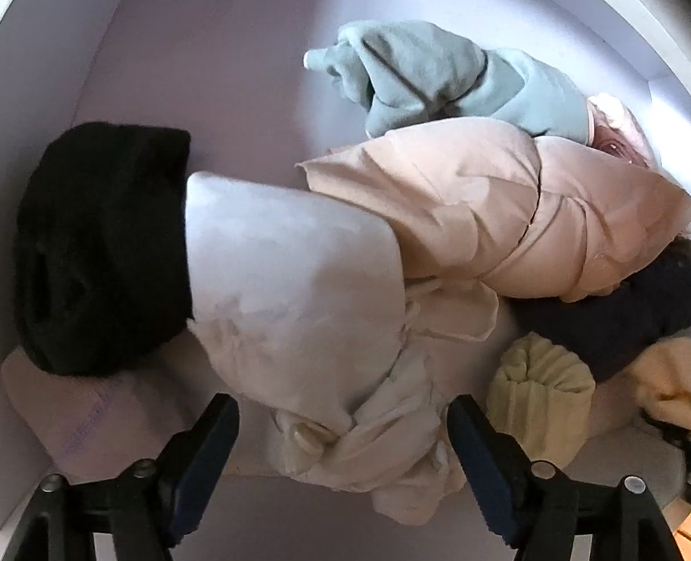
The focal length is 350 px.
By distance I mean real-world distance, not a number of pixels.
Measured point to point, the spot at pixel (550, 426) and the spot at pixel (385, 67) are 11.7 inches apart.
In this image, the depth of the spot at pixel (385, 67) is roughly 8.5 inches.
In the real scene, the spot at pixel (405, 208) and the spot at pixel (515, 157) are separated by 3.8 inches, point to point.
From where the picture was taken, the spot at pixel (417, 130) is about 8.4 inches away.
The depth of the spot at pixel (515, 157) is 8.2 inches.
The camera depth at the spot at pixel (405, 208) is 7.5 inches.
